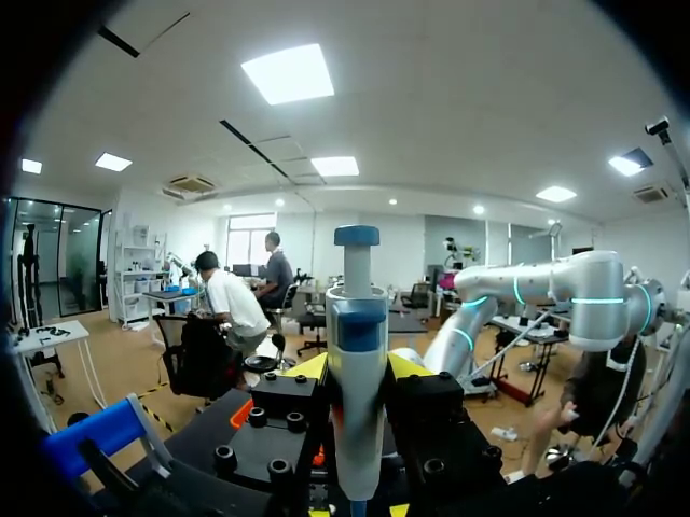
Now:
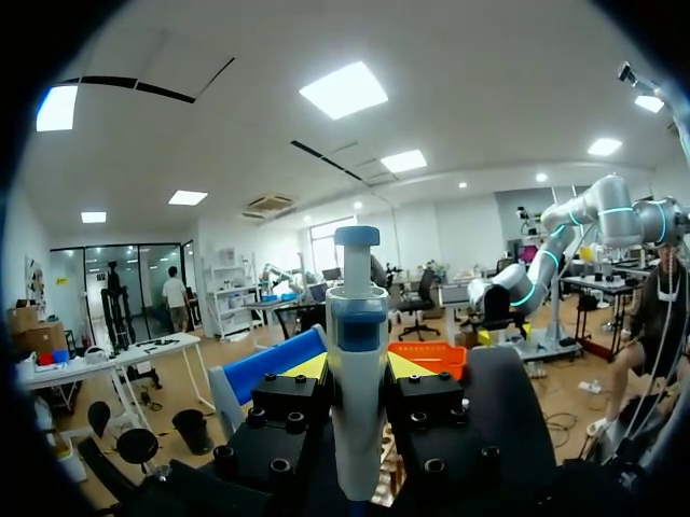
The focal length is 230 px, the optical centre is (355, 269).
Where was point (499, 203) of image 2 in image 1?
[427, 226]
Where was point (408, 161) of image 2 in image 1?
[340, 166]
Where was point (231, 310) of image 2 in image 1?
[135, 295]
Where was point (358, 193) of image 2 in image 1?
[282, 190]
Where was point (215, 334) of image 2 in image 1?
[118, 319]
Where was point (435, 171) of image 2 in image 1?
[366, 182]
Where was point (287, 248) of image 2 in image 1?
[202, 234]
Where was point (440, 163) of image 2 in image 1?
[373, 174]
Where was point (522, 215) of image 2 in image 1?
[449, 247]
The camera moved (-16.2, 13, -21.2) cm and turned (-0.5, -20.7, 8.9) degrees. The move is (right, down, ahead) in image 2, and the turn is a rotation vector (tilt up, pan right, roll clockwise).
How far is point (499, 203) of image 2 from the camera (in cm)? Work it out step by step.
Same point in image 1: (427, 226)
Lens distortion: too large to triangulate
Depth ≈ 457.0 cm
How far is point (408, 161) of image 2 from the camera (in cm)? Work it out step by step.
Same point in image 1: (340, 166)
Lens distortion: too large to triangulate
Depth ≈ 305.8 cm
